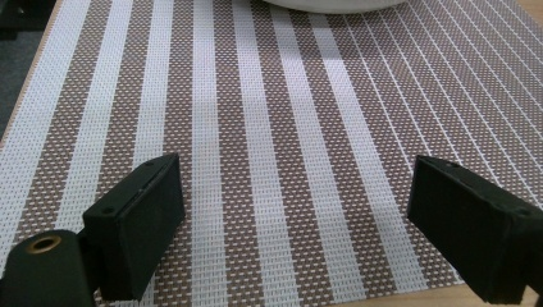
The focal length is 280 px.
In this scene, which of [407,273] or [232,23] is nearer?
[407,273]

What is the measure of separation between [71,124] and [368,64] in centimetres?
14.5

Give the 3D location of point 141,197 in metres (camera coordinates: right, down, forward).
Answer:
(-0.031, 0.011, 0.067)

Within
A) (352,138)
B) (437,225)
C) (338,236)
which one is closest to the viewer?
(437,225)

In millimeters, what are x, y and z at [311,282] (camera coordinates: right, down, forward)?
(13, 43, 93)

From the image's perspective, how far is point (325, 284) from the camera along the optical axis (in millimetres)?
93

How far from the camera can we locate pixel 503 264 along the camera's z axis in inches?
2.41

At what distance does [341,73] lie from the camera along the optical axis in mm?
145

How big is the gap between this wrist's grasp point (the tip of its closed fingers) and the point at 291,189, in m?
0.008

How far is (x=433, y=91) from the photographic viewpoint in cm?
14.6

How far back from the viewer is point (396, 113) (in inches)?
5.31

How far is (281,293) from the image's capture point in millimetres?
90

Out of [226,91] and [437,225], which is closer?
[437,225]

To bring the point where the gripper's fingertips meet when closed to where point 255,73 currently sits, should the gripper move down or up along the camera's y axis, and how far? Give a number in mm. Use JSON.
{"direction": "up", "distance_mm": 48}

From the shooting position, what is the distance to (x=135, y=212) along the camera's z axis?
6.4 cm

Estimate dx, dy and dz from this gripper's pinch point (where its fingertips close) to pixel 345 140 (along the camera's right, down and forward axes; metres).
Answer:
(0.023, -0.014, 0.010)

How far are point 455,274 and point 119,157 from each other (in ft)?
0.433

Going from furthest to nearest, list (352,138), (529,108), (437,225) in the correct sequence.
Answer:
1. (529,108)
2. (352,138)
3. (437,225)

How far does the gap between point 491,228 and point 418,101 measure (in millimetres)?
92

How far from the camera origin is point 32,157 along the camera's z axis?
0.345 feet

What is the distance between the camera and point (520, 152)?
13.0cm

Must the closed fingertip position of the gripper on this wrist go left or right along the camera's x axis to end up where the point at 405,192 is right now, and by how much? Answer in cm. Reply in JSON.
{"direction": "right", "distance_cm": 4.5}

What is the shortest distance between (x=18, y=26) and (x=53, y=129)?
1390 millimetres

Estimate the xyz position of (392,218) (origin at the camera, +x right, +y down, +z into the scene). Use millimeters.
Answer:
(47, 25, 107)

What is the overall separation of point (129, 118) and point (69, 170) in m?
0.030

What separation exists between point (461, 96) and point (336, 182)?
9.1cm

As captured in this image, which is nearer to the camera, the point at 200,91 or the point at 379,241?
the point at 379,241
